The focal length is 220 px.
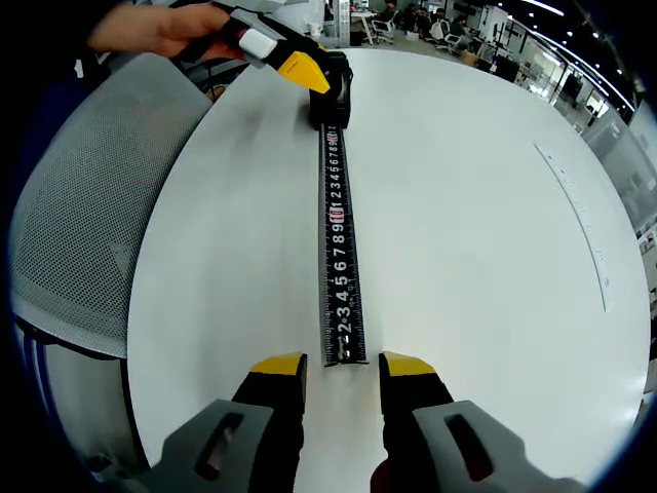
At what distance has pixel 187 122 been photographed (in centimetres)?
26.0

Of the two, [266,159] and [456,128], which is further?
[456,128]

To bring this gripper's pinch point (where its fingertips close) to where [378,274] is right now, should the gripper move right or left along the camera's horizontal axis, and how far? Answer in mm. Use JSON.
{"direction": "right", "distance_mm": 26}

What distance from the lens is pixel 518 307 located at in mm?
135

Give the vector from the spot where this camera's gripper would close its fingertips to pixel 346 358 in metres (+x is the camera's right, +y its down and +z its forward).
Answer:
(0.002, -0.001, -0.012)

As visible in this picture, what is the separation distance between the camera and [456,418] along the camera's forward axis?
0.153 feet

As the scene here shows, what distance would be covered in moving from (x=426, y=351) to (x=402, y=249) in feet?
0.26

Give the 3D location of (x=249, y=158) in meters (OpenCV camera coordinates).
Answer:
(-0.095, -0.102, 0.209)

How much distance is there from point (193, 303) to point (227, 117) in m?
0.28

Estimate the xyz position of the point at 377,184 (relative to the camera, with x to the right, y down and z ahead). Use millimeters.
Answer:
(36, -61, 186)

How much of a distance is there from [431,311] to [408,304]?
19mm

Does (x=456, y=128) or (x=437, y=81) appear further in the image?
(x=437, y=81)

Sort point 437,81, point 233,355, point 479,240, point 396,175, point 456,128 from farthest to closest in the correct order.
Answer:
point 437,81 > point 456,128 > point 396,175 > point 479,240 > point 233,355

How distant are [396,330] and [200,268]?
16.3cm

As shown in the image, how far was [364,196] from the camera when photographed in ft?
0.59

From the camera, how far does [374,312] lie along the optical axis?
0.14 metres

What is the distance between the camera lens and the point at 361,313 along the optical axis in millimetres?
128

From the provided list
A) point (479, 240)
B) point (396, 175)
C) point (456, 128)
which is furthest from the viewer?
point (456, 128)

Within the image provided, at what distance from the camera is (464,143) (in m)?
0.21

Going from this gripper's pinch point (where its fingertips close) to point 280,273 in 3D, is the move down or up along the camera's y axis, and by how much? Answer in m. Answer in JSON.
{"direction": "up", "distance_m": 0.046}

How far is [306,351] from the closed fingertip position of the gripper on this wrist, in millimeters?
26

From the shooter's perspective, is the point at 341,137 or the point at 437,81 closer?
the point at 341,137

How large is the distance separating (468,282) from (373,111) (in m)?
0.23

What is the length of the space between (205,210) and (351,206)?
0.14 m

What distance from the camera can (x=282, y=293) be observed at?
150 millimetres

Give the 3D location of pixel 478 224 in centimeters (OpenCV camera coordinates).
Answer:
(12.9, -2.5, 16.7)

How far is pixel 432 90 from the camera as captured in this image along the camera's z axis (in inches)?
10.91
